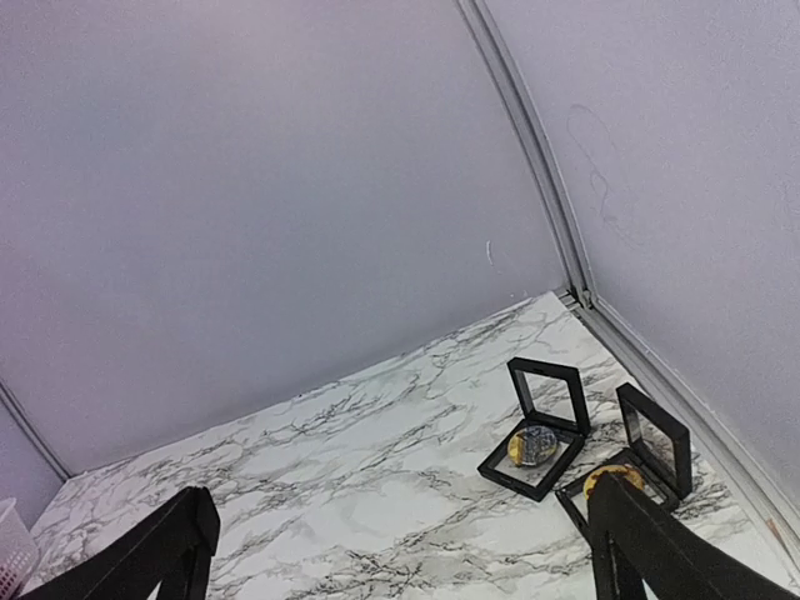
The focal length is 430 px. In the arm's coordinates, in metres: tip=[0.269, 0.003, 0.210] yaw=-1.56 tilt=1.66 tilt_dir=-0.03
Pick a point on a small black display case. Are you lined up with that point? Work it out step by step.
Small black display case: pixel (534, 481)
Going straight down, the gripper lands: below the image
Offset right in the image ≈ 0.035 m
Offset up in the image ≈ 0.174 m
Image right, in the arm's axes = (cos(yaw), sin(yaw)) = (cos(-1.56), sin(-1.56)) = (0.011, -1.000)
Image up, in the arm's axes = (-sin(yaw), cos(yaw)) = (1.000, 0.011)
Move = offset right × image right + offset up × image up = 0.035 × (0.011, -1.000) + 0.174 × (1.000, 0.011) = (0.174, -0.033) m
Target = tip + move = (0.269, 0.003) + (0.174, -0.033) = (0.443, -0.030) m
Length of the move = √(0.174² + (-0.033)²) = 0.177 m
Lined up (within 0.02 m)? 0.177 ≥ 0.02, so no
